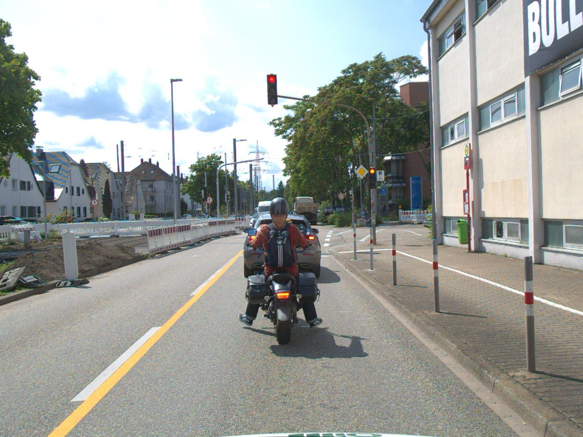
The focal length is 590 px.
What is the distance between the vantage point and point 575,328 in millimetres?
6637

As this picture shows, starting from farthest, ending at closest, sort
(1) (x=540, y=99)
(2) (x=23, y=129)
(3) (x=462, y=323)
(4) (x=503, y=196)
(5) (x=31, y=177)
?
(5) (x=31, y=177)
(2) (x=23, y=129)
(4) (x=503, y=196)
(1) (x=540, y=99)
(3) (x=462, y=323)

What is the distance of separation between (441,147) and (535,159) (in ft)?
28.3

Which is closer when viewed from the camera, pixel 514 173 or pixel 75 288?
pixel 75 288

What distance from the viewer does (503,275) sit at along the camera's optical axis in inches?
471

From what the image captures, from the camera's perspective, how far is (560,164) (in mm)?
12727

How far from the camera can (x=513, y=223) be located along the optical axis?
51.3 feet

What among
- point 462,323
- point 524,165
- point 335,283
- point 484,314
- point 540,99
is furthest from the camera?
point 524,165

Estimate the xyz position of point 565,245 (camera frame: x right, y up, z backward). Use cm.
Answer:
(595, -56, -1266)

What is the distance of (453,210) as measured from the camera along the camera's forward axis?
68.2 ft

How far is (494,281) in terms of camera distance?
1096cm

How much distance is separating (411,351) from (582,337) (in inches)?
70.4

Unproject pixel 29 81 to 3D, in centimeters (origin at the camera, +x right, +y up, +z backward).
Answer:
(-1297, 649, -2934)

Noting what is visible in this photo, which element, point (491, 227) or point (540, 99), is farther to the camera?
point (491, 227)

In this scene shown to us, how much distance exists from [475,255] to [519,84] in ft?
15.7

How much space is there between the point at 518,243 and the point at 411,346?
9.58 m

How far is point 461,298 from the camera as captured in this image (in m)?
9.20

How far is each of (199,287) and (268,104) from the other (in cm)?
1264

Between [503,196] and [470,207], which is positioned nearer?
[503,196]

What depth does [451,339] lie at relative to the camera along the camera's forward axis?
649 cm

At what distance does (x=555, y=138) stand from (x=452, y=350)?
8.37m

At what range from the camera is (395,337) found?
7.13 m

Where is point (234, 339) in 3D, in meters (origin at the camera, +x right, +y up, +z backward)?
(-0.68, -1.37, -7.02)
